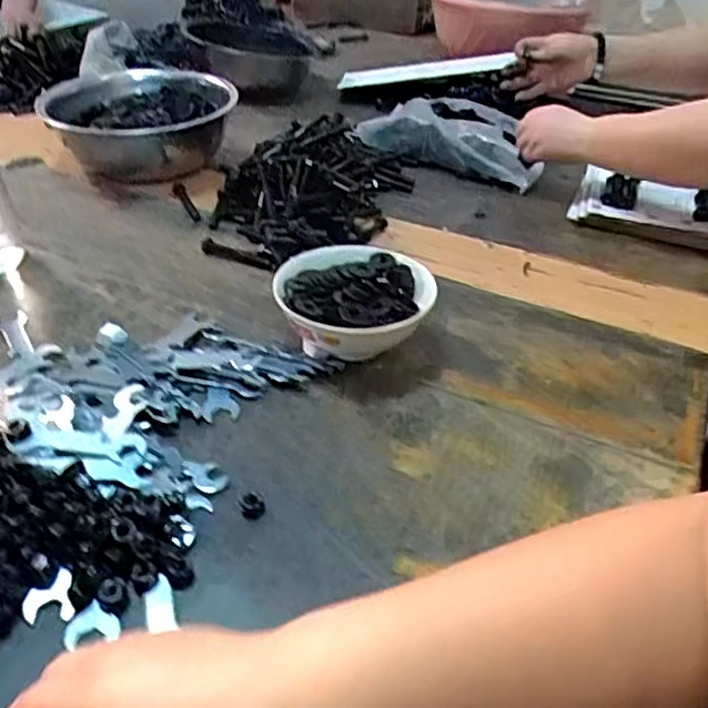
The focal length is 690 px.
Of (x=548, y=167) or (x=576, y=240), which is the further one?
(x=548, y=167)

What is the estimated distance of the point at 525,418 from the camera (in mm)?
562

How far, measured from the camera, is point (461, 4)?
58.66 inches

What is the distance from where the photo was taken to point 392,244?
2.638 feet

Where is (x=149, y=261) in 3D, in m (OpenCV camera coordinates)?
(-0.217, -0.098, 0.731)

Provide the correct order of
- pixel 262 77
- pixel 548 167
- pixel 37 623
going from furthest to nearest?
pixel 262 77
pixel 548 167
pixel 37 623

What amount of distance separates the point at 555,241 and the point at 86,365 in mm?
557

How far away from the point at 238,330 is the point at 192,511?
210 millimetres

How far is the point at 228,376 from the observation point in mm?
575

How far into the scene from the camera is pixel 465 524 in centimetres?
47.8

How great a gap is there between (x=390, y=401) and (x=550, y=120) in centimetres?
48.5

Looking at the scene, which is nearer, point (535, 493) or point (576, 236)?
point (535, 493)

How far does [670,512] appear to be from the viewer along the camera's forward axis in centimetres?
31.8

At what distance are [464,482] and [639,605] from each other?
0.227 metres

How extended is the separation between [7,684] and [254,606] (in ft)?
0.457

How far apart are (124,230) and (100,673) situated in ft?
1.932

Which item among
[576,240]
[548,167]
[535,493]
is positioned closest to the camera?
[535,493]

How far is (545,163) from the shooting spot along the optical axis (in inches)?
36.66

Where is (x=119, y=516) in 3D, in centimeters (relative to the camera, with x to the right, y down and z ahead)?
(-14.9, 10.4, 43.8)

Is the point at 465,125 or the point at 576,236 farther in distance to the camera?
the point at 465,125

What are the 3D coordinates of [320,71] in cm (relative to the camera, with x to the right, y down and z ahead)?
(-6.9, -57.5, 140.1)

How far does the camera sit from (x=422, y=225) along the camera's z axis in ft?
2.801

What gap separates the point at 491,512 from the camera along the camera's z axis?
1.595ft
